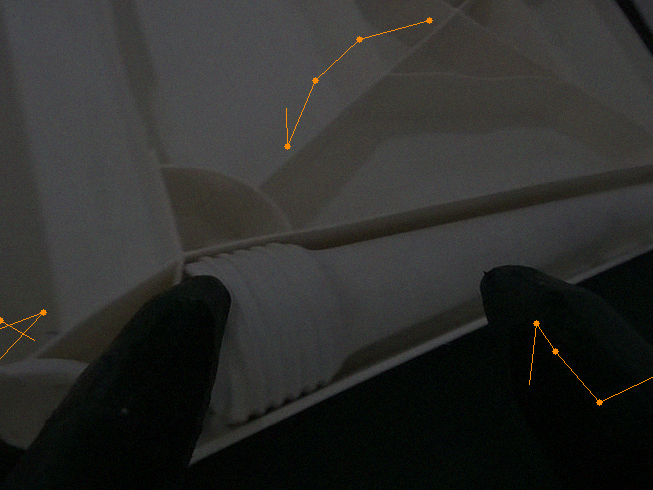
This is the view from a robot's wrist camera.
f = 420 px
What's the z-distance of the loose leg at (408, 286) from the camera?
~5.3 inches
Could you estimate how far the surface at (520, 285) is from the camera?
~3.3 inches
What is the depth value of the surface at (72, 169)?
~5.2 inches
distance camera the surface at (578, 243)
~7.2 inches
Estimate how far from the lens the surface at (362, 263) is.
~5.0 inches
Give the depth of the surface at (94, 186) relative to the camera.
~5.2 inches
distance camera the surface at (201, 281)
~3.6 inches
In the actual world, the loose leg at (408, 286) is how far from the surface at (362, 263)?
~0.7 inches
